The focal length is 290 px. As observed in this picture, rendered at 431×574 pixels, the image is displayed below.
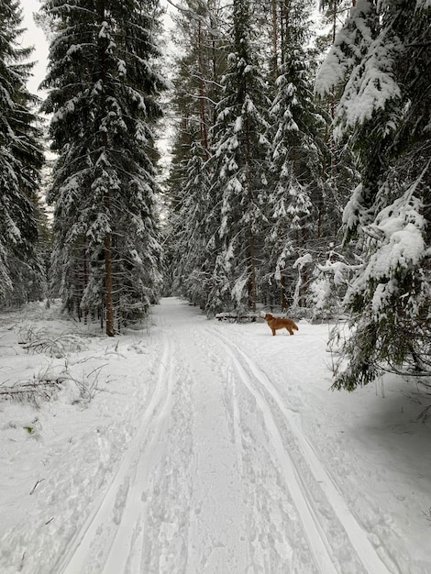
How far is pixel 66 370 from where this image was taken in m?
5.95

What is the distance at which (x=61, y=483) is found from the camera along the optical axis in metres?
3.13

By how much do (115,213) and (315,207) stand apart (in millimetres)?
9399

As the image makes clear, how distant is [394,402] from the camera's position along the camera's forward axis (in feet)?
14.7

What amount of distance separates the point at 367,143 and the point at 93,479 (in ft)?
16.2

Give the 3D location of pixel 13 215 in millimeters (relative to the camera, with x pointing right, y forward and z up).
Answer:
(-7147, 10281, 2544)

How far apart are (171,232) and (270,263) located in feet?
37.2

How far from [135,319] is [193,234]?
759cm

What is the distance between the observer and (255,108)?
13031 mm

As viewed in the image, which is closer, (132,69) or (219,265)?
(132,69)

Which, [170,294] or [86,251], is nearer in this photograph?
[86,251]

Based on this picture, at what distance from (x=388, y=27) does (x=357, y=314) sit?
124 inches

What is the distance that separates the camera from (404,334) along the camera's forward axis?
2.84m

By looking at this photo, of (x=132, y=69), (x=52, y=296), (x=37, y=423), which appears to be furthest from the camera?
(x=52, y=296)

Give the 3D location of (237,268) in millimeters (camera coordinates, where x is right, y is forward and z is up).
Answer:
(1114, 15031, 971)

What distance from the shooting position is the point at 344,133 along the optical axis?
3303 millimetres

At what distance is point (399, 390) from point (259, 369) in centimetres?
285

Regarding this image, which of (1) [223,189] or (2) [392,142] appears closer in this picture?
(2) [392,142]

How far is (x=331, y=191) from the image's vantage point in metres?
13.8

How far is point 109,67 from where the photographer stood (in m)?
10.1

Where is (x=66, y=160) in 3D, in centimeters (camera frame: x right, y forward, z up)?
(-553, 1079, 468)

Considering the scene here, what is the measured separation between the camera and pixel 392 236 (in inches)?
99.9

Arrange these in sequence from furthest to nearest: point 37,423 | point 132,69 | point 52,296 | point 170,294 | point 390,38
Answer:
point 170,294, point 52,296, point 132,69, point 37,423, point 390,38
